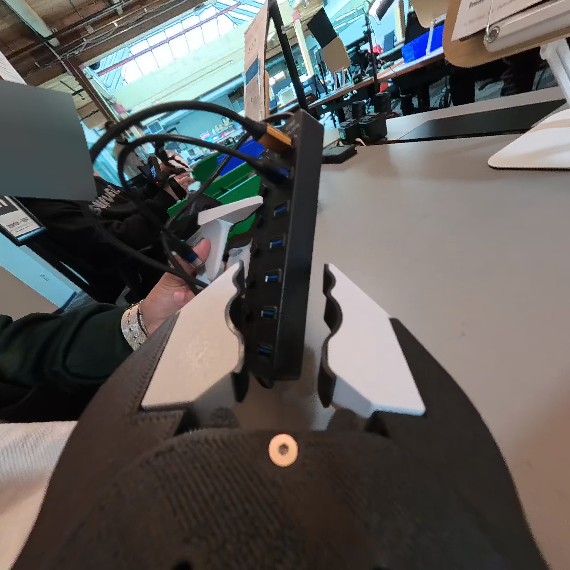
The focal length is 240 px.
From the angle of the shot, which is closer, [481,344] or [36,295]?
[481,344]

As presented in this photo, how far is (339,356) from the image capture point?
75mm

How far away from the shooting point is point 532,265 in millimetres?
193

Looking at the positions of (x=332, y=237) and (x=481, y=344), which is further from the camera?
(x=332, y=237)

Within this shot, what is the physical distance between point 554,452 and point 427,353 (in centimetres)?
11.3

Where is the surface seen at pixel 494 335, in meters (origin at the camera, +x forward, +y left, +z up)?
(0.167, -0.146, -0.035)

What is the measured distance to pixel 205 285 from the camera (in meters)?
0.194

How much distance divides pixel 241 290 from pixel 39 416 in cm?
33.4

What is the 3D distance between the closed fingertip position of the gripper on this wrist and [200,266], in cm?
9.6

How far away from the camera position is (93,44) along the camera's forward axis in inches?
171.47

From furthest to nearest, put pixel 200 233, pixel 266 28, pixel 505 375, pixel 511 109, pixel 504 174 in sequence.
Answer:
1. pixel 266 28
2. pixel 511 109
3. pixel 504 174
4. pixel 200 233
5. pixel 505 375

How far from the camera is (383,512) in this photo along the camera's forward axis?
0.042 m

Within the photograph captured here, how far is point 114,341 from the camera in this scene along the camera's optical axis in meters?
0.281

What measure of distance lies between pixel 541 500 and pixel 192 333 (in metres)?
0.171

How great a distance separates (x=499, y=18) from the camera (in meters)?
0.228

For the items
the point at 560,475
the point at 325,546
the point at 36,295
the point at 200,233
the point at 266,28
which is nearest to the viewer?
the point at 325,546

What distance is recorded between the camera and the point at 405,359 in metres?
0.074

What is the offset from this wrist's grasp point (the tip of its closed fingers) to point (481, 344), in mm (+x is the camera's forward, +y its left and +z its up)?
(13, -137, -56)

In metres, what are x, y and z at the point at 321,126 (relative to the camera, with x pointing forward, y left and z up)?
(0.160, -0.024, 0.106)

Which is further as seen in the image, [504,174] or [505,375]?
[504,174]

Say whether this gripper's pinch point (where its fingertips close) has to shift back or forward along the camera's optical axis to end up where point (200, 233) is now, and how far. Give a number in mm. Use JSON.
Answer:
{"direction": "forward", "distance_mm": 58}

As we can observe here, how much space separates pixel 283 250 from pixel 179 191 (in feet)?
3.465

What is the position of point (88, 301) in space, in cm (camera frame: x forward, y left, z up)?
(315.0, 259.1, -22.1)

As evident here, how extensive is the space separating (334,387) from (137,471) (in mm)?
50

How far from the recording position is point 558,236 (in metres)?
0.202

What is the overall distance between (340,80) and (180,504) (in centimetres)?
358.7

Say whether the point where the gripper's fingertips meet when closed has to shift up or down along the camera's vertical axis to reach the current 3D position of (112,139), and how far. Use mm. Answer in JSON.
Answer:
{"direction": "up", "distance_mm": 64}
